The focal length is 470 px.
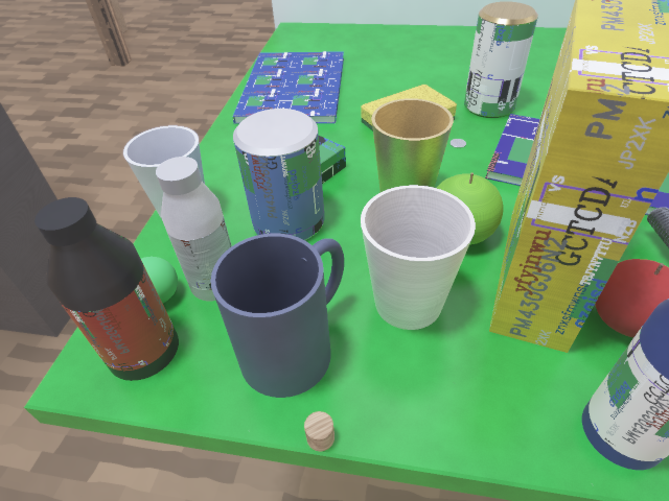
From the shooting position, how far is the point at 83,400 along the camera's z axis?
0.357 meters

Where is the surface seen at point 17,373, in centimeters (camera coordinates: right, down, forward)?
(-95.6, 37.0, 142.6)

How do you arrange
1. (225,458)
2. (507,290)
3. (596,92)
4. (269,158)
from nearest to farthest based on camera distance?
(596,92), (507,290), (269,158), (225,458)

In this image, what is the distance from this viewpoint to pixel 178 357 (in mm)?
379

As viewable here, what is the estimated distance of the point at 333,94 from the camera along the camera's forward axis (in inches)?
25.71

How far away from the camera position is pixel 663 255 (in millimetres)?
434

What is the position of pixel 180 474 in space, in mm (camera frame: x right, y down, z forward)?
(-390, 567, 1197)

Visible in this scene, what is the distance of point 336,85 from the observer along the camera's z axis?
67.2cm

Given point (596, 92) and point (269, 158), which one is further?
point (269, 158)

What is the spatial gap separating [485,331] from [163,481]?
3.613ft

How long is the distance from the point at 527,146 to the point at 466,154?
0.068 meters

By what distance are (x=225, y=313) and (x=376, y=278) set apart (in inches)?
4.66

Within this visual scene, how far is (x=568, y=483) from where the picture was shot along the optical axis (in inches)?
11.84

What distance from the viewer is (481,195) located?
412 millimetres

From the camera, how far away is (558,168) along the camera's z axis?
0.265m

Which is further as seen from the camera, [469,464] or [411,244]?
[411,244]

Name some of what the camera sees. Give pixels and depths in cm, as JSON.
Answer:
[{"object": "cylinder", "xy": [319, 431], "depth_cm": 31.1}, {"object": "book", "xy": [294, 85], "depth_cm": 67.8}, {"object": "can", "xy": [499, 57], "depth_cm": 55.4}, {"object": "mug", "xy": [273, 284], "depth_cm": 36.5}]

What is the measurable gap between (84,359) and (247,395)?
141 millimetres
